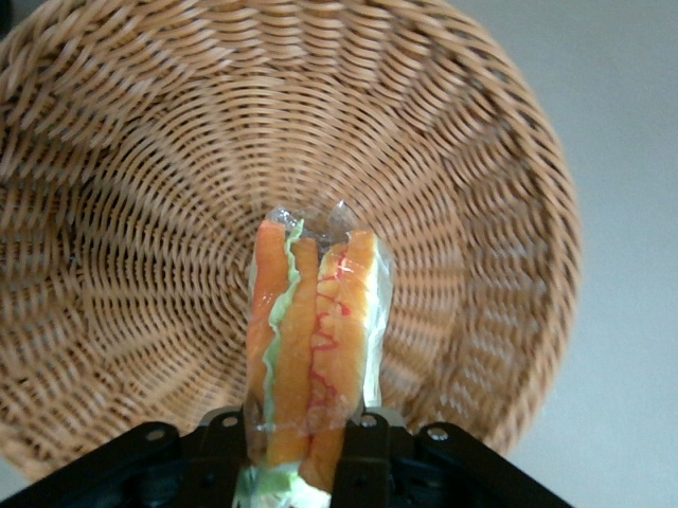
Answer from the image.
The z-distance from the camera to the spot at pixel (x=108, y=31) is 6.5 inches.
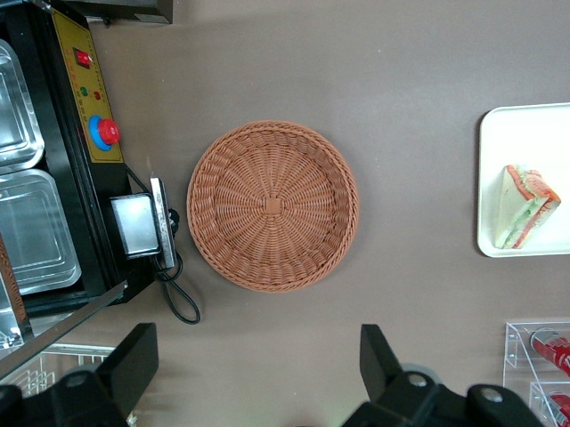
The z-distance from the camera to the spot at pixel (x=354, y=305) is 26.1 inches.
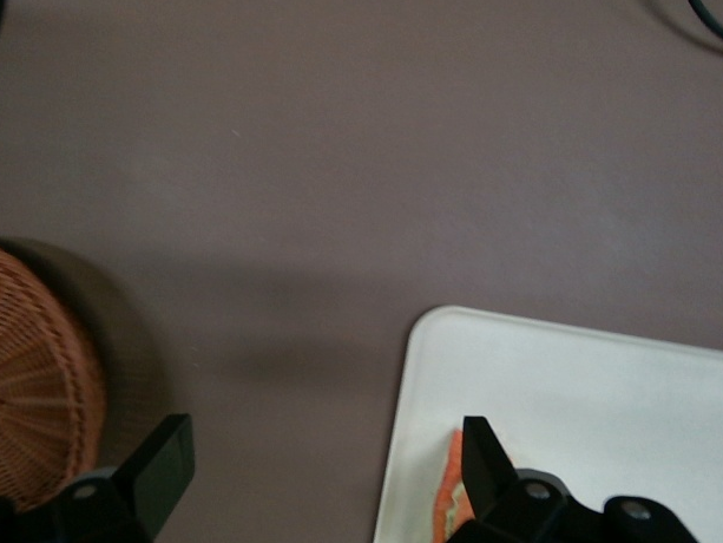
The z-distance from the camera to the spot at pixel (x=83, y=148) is 15.2 inches.
